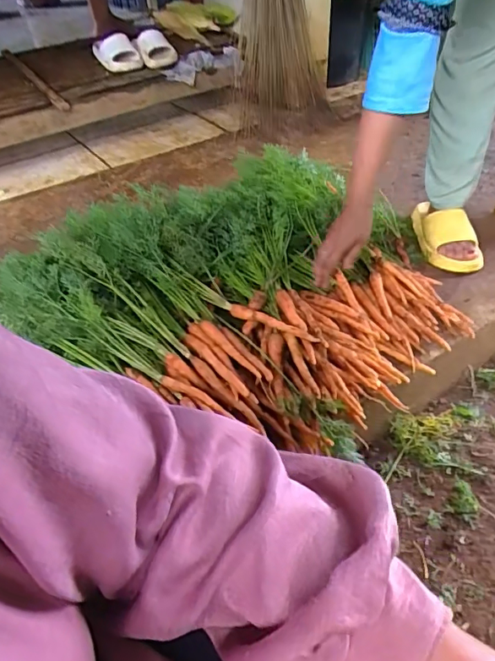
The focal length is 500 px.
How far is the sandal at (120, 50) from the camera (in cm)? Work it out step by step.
Edges: (109, 34), (126, 73)
Real span ~ 12.5 cm
Span in the image = sqrt((126 - 109)**2 + (73 - 34)**2) = 43 px
Depth = focal length * real span / span in the image = 500 * 12.5 / 43 = 145.3 cm
